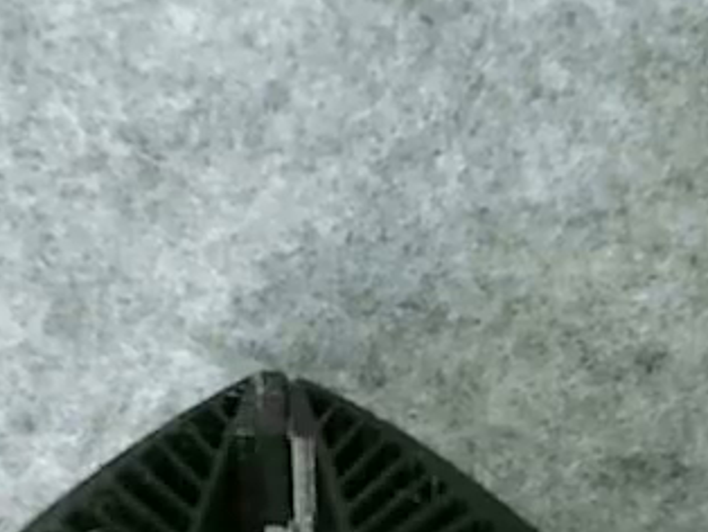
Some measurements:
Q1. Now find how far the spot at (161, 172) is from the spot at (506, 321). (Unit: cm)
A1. About 4.4 cm

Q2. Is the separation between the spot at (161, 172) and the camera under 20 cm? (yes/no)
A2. Yes

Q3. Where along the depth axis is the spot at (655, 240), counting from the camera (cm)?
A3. About 12.1 cm

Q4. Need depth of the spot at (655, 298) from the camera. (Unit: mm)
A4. About 122 mm

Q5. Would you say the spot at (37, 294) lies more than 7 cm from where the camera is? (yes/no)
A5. Yes

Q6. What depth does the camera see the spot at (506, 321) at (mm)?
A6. About 121 mm

